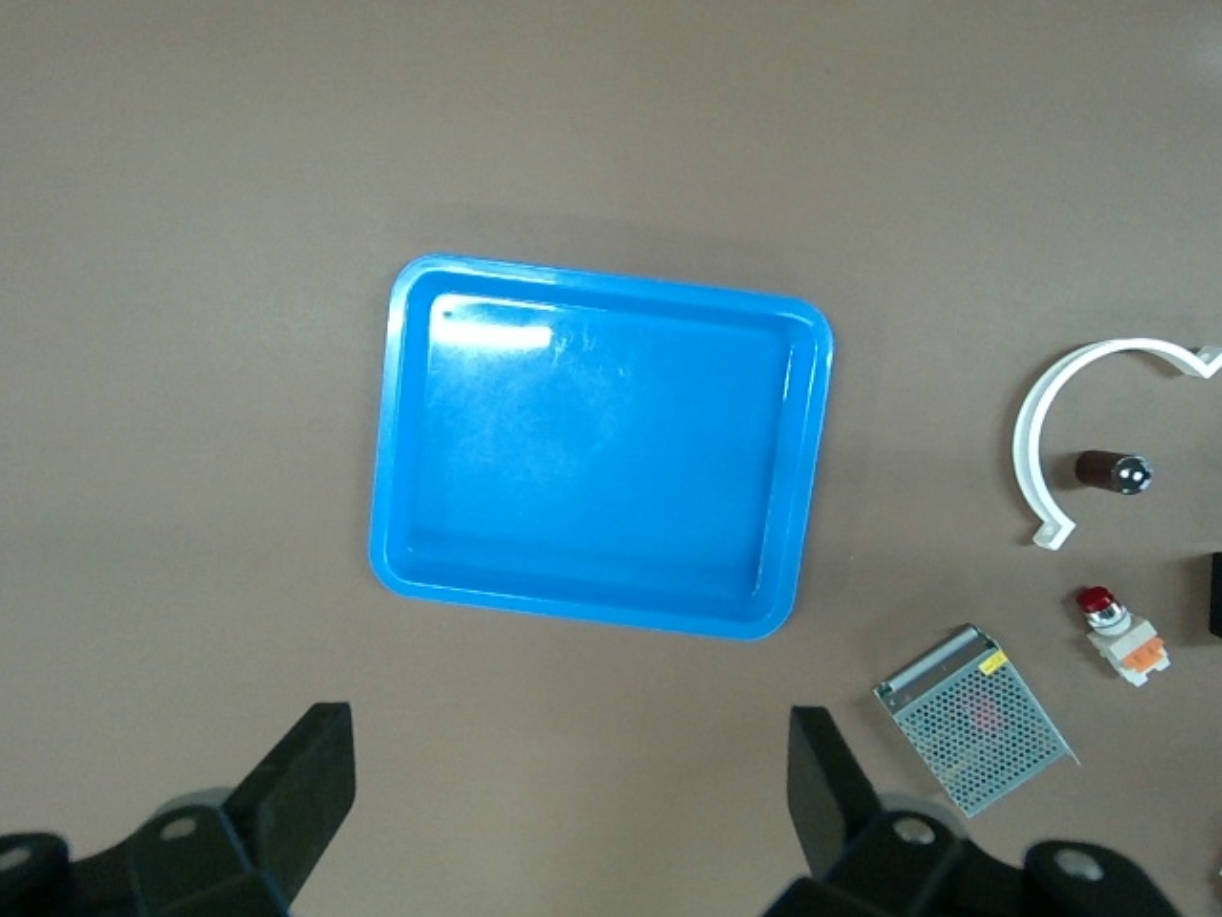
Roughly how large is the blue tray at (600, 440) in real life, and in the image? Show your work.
True size ≈ 33.2 cm
Edges: (381, 420), (815, 474)
Size in the image = √((815 - 381)² + (474 - 420)²) = 437 px
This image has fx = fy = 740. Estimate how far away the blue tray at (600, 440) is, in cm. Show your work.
Depth = focal length · true size / size in the image = 740 · 33.2 / 437 = 56.2 cm
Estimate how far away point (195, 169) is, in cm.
56.5
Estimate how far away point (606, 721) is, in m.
0.62
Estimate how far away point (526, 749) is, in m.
0.62
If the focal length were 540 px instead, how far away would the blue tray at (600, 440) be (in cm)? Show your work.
Depth = focal length · true size / size in the image = 540 · 33.2 / 437 = 41.0 cm
